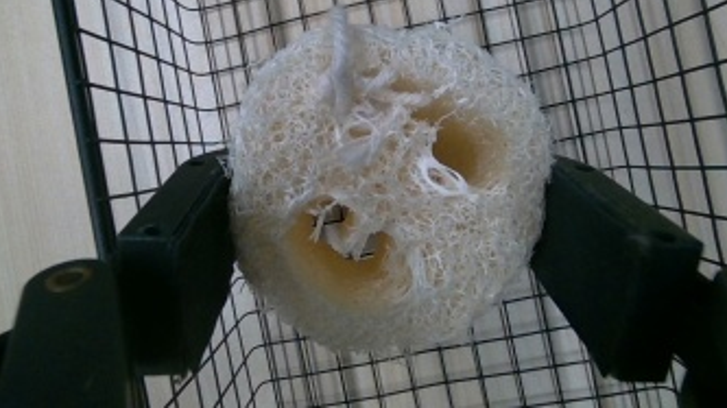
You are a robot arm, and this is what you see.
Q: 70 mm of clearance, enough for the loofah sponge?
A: Yes.
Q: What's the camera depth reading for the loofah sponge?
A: About 71 mm.
